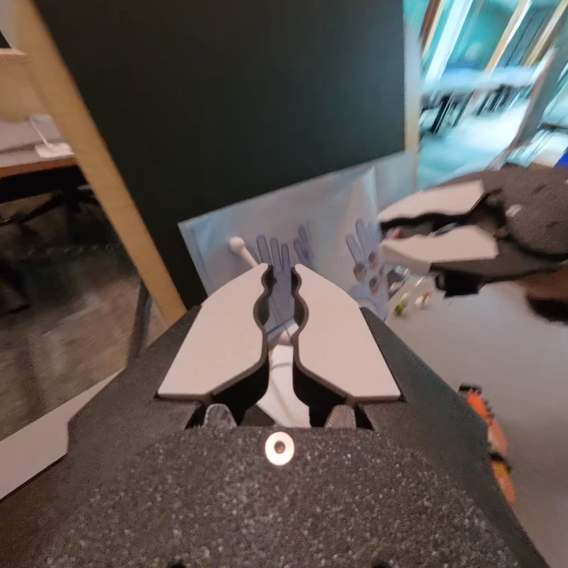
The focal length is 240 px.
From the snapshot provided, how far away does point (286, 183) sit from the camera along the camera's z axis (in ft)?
0.570

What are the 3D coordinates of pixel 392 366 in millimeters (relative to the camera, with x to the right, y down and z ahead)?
(32, 25, 71)

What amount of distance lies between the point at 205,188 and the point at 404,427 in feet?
0.469

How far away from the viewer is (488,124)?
4.437 m

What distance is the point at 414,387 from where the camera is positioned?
6.6cm

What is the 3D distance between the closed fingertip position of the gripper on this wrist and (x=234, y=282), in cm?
4.2

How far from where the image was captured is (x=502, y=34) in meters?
4.264

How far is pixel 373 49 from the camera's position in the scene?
0.206 meters

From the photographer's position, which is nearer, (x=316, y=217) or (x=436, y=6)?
(x=316, y=217)

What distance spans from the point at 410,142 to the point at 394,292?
0.942 ft

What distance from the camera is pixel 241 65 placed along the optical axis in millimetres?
138

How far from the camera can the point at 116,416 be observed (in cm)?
5.7

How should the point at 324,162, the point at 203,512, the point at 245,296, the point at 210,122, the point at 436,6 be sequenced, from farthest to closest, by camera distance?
the point at 436,6, the point at 324,162, the point at 210,122, the point at 245,296, the point at 203,512

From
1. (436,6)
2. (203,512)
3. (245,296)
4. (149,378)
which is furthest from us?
(436,6)

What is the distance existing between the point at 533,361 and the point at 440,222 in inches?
15.12

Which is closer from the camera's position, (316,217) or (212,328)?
(212,328)

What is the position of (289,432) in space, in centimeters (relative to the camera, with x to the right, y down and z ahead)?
(0.1, 3.2, 5.2)

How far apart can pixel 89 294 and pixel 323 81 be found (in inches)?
63.36

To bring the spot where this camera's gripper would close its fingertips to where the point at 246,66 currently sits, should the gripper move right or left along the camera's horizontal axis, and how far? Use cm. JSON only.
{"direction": "left", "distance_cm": 2.1}

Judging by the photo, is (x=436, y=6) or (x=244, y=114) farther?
(x=436, y=6)

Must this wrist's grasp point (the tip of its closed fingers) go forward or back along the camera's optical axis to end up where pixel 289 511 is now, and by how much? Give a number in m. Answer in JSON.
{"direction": "back", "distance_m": 0.103}

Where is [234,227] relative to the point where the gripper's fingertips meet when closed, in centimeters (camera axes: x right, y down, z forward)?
(-3.1, -2.8, 1.1)

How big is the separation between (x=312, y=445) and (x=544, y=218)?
21.9cm

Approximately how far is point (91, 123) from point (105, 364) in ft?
4.169

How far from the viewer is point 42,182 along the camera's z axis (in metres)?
1.021

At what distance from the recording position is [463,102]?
12.943 ft

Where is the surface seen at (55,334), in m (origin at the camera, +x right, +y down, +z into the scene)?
(-1.092, 0.243, 1.140)
